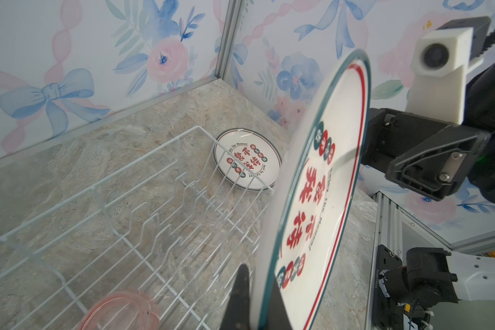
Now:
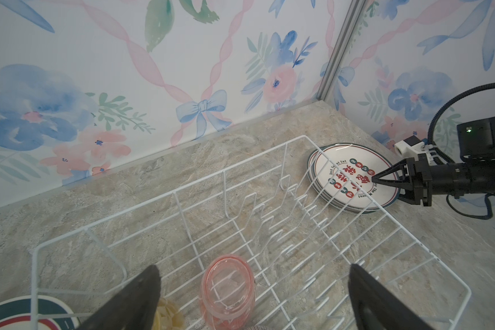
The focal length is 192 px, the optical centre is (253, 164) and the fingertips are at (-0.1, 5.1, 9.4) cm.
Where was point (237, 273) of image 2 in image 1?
[131, 304]
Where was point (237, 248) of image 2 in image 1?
[133, 269]
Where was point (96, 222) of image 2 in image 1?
out of view
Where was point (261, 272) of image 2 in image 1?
[165, 284]
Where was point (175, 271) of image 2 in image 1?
[44, 329]
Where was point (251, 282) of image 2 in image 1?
[150, 306]
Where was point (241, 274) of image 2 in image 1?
[135, 304]
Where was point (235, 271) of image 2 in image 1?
[129, 303]
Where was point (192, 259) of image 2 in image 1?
[69, 305]
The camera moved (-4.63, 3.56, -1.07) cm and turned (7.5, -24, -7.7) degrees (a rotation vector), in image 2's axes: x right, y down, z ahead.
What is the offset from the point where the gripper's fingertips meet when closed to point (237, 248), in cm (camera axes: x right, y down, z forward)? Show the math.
In image 1: (133, 269)
Lens distortion: small
Corrected for the turn = (133, 269) rotated by (-7.5, 24, 7.7) degrees = (209, 273)
Disparity in x = 209 − 237 = -28 px
Pixels from centre = 209 − 253 = -44 px
Depth = (focal length × move right − pixels from centre × move ahead) / disparity = (192 × (-4.63) − (-44) × (-1.07)) / (-28) = (-888.96 − 47.08) / (-28) = -936.04 / (-28) = 33.4 cm
Right of the camera ≈ -2.9 cm
Down from the camera ≈ 13.7 cm
Offset = (right, down, depth) − fingertips = (-2.9, 13.7, 33.4) − (-0.1, 5.1, 9.4) = (-2.8, 8.6, 24.0) cm
Between the fingers? no
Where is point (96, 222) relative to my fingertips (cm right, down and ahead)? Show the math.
In image 1: out of view, so can't triangulate
Depth ≈ 24.4 cm
Right of the camera ≈ -20.0 cm
Down from the camera ≈ 6.8 cm
Offset = (right, down, depth) − fingertips = (-20.0, 6.8, 24.4) − (-0.1, 5.1, 9.4) = (-19.9, 1.7, 15.0) cm
Between the fingers? no
